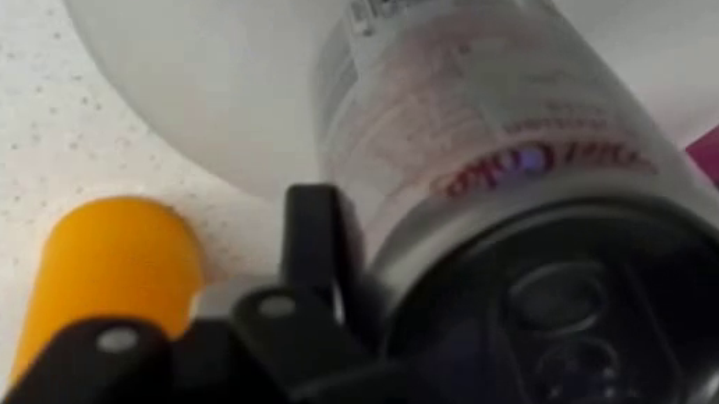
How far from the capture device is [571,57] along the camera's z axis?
16.2cm

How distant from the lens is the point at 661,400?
0.144 meters

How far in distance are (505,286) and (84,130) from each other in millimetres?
246

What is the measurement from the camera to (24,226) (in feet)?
1.230

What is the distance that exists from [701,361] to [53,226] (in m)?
0.285

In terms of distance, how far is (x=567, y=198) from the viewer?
131 mm

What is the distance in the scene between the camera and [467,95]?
150 mm

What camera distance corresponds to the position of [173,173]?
371mm

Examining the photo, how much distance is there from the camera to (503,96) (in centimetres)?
14.8

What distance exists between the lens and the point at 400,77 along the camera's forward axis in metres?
0.161

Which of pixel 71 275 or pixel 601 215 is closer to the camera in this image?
pixel 601 215

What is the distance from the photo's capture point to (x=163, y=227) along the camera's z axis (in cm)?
37.2

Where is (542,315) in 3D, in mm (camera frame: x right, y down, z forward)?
(25, 15, 140)

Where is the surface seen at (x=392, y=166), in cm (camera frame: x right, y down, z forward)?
(0.5, -0.5, 14.7)

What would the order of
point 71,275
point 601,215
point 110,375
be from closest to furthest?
1. point 110,375
2. point 601,215
3. point 71,275

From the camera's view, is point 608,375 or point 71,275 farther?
point 71,275

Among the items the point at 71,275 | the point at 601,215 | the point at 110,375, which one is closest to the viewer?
the point at 110,375

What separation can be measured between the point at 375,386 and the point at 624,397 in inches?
2.31

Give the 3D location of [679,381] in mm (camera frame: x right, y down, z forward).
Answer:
(44, 24, 143)

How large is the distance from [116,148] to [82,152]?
0.039ft

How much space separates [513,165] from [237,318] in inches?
1.66

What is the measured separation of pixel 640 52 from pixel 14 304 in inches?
10.06
